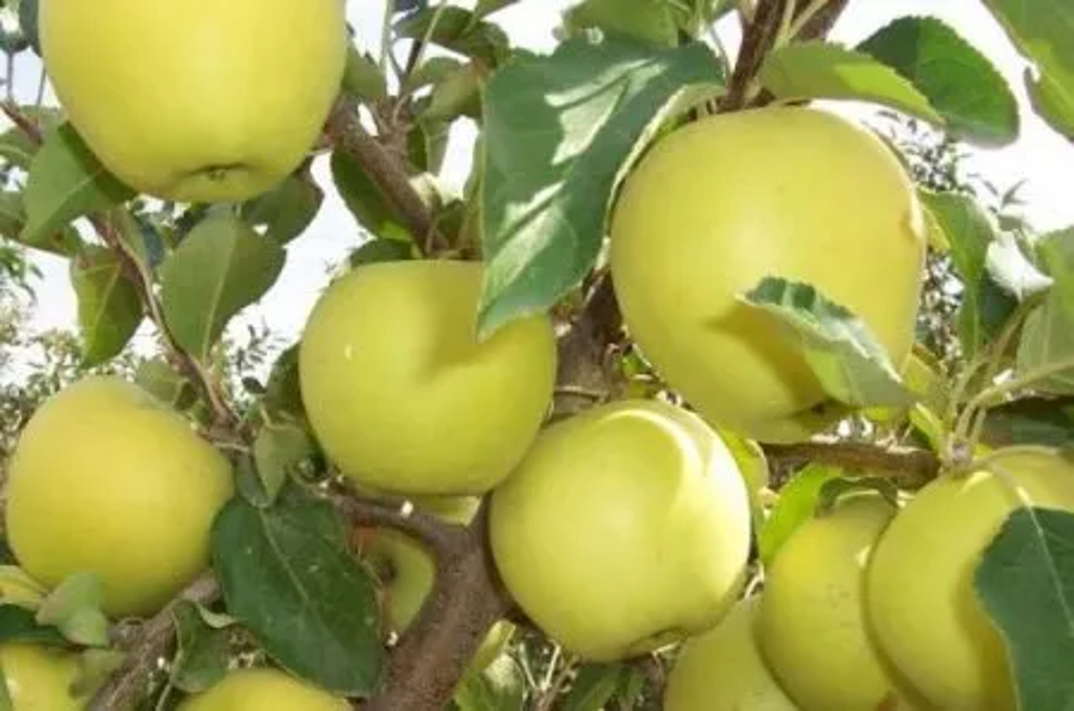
For the yellow apple seen at [752, 237], the width is 3 in.
From the viewpoint of this photo, the brown branch seen at [860, 456] is 31 in away.
Seen from the camera, the yellow apple seen at [752, 237] lies at a depth of 26 in.
The actual distance between the brown branch seen at [860, 456] and the green leaf seen at [566, 161] is close to 8 in.
The photo places the green leaf seen at [566, 161] at a depth of 24 in.
